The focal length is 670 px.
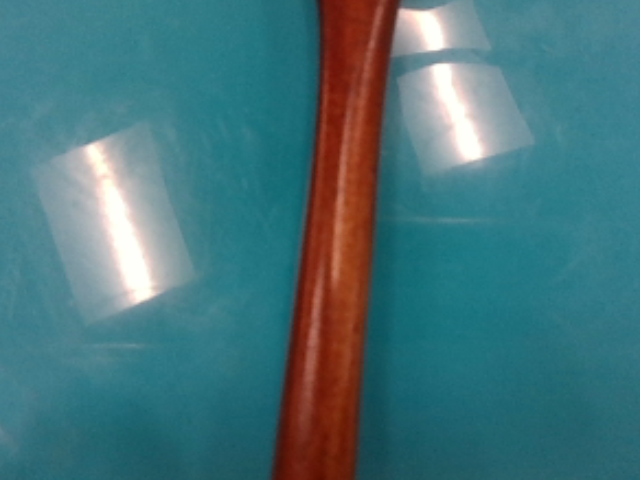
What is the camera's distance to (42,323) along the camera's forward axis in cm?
9.0

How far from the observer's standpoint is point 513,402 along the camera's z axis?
0.09 m

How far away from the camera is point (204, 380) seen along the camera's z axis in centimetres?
8.9

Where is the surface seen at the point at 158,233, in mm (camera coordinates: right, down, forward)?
(-22, -1, 91)

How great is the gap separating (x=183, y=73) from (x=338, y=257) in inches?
1.38

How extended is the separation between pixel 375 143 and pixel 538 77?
1.06 inches

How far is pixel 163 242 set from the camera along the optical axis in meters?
0.09

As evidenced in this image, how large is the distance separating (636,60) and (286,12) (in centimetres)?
5.0

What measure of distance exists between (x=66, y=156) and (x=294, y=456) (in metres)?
0.05

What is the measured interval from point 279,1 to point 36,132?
1.49 inches

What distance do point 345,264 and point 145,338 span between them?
1.16 inches

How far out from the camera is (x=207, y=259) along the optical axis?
3.57 inches

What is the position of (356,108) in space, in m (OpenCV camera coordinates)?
(0.004, -0.016, 0.083)

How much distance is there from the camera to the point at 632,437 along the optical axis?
0.09 metres

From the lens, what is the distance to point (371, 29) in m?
0.08

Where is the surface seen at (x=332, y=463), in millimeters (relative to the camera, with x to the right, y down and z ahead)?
(1, 25, 76)

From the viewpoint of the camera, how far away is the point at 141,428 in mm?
89

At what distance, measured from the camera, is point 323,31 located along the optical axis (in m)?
0.09
